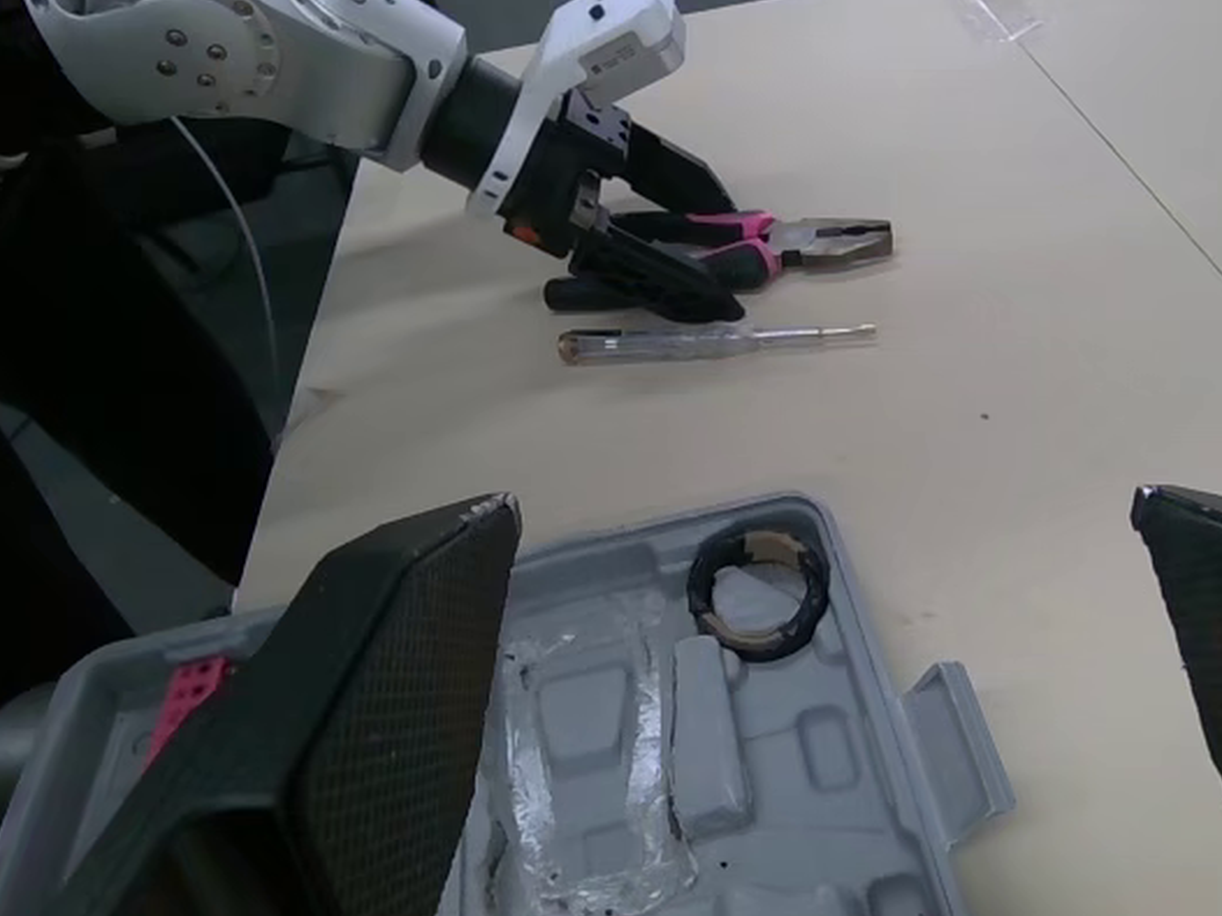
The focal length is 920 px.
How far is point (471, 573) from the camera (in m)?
0.088
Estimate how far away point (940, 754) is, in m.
0.245
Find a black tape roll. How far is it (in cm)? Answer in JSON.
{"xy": [743, 546], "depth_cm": 30.4}
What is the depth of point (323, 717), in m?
0.060
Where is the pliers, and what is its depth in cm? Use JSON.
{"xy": [752, 246], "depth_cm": 42.0}
